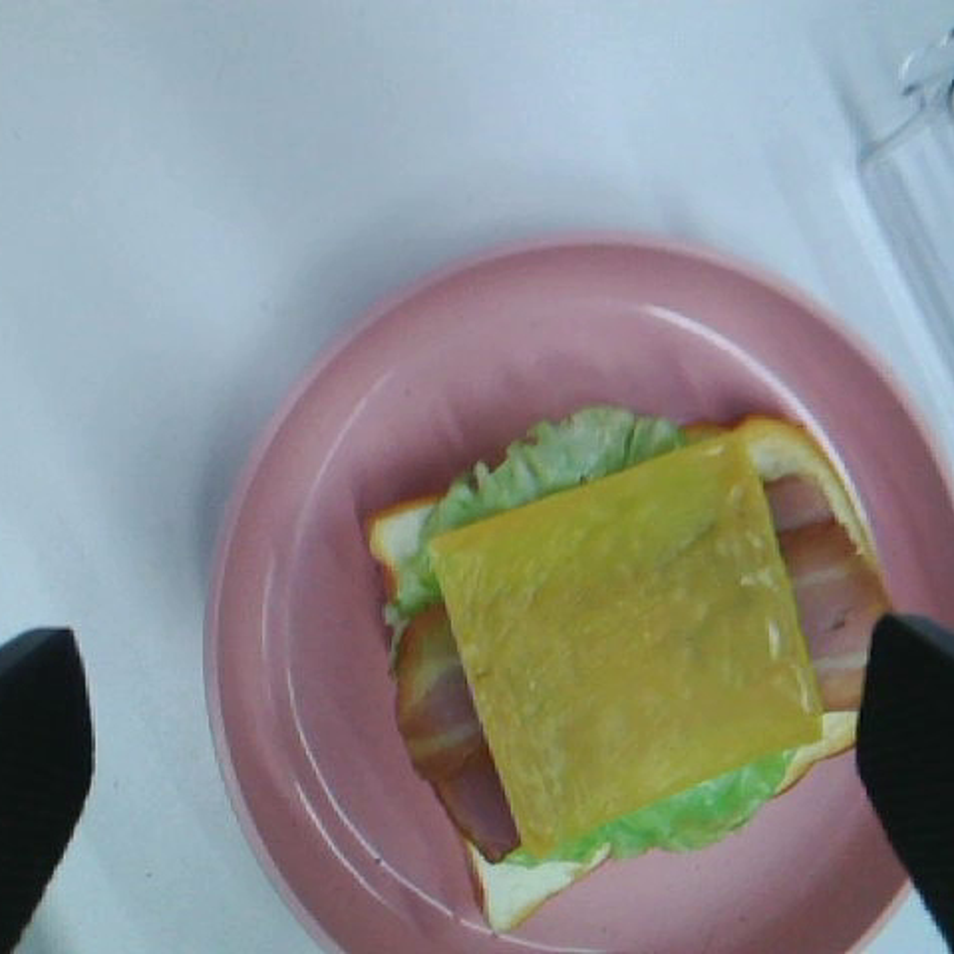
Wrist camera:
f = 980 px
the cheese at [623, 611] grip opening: 3.4 inches
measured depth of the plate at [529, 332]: 11.0 inches
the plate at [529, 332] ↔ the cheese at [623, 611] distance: 3.2 inches
